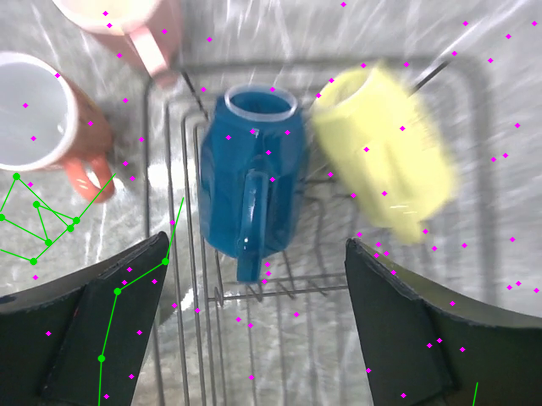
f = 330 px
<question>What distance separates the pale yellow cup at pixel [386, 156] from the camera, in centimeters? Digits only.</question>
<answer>23.0</answer>
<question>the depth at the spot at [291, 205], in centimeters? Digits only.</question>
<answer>24.0</answer>
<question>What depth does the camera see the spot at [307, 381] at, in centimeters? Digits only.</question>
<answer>36.0</answer>
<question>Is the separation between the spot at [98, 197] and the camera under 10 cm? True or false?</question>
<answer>false</answer>
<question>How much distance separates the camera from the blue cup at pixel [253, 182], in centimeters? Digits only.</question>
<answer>20.7</answer>
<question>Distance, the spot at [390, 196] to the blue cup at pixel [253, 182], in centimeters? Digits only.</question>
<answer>9.8</answer>
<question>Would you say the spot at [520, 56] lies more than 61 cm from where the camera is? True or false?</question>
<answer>false</answer>
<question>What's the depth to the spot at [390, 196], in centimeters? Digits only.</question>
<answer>23.1</answer>
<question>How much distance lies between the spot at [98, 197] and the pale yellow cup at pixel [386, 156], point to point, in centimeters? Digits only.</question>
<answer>22.3</answer>
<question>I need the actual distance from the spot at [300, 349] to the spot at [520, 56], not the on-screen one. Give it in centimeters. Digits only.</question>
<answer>40.7</answer>
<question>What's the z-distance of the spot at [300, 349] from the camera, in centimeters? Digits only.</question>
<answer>35.9</answer>
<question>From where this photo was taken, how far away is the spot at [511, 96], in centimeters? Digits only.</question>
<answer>36.7</answer>
